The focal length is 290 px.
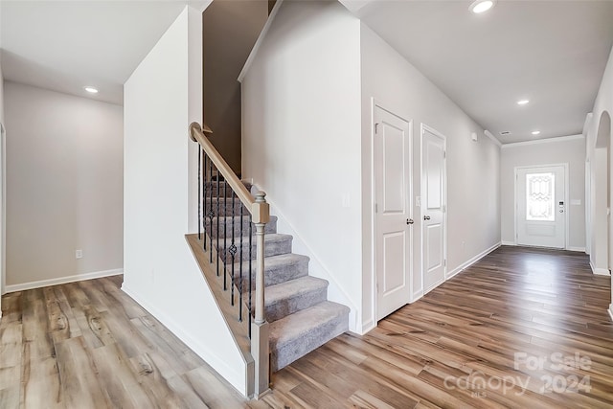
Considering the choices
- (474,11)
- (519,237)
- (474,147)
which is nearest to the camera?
(474,11)

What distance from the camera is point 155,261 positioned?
2.85m

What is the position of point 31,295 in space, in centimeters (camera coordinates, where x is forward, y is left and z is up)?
(348, 336, -111)

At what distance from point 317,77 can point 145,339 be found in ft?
9.30

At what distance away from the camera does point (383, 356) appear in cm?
211

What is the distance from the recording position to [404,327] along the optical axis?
2615mm

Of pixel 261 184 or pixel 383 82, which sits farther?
pixel 261 184

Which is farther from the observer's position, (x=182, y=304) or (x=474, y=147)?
(x=474, y=147)

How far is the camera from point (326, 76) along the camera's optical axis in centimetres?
276

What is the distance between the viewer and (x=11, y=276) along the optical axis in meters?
3.63

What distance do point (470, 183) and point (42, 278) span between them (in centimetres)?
677

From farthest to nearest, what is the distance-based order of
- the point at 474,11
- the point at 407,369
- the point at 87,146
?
the point at 87,146
the point at 474,11
the point at 407,369

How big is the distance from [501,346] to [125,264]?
406 centimetres

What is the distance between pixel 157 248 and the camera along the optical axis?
2.81m

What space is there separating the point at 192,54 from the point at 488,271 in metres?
5.10

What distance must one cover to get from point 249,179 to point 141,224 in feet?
4.37

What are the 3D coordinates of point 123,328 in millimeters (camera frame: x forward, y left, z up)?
(2578, 1656, -1116)

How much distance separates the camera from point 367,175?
2.53 meters

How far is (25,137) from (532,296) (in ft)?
21.9

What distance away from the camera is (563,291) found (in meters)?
3.60

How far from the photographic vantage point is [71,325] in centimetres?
264

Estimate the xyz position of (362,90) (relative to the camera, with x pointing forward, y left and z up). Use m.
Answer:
(2.49, -0.49, 1.00)
